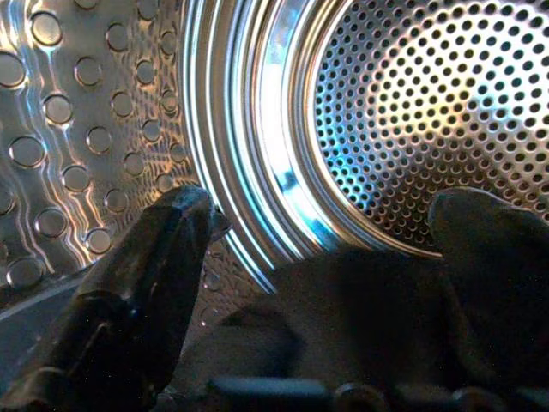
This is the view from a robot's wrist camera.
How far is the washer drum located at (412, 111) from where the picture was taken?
Maybe 14.7 in.
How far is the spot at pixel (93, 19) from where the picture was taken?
Maybe 10.5 in.
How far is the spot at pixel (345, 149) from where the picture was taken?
Maybe 16.7 in.
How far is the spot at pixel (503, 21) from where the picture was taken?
Maybe 12.5 in.
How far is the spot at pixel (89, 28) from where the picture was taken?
Maybe 10.6 in.
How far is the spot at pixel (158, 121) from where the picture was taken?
Maybe 14.7 in.
